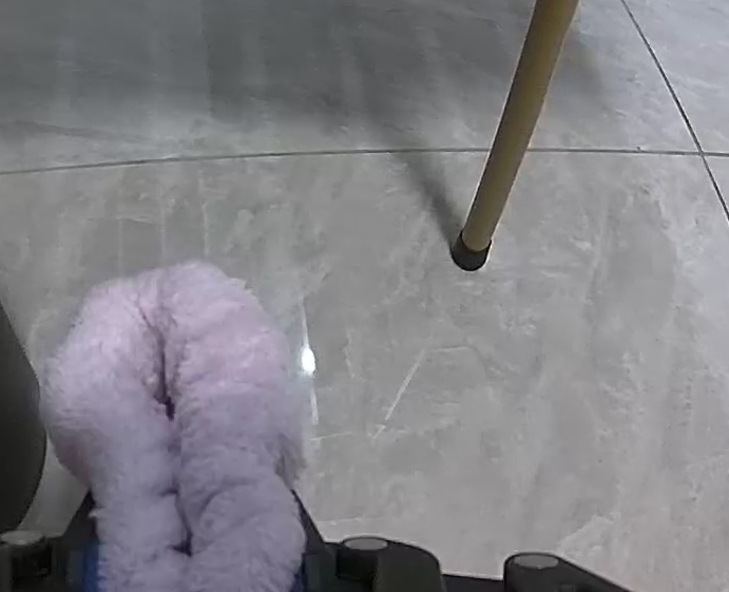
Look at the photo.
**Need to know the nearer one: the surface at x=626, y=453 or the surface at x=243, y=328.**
The closer one is the surface at x=243, y=328.

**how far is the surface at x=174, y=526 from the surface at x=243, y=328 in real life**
~1.5 inches

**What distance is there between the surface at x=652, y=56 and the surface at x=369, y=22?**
I'd say 10.5 inches.

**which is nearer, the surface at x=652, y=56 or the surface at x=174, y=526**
The surface at x=174, y=526, by the look of it.

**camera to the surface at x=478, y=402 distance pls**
18.8 inches or so.

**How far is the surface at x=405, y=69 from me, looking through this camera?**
Somewhere near 24.1 inches.

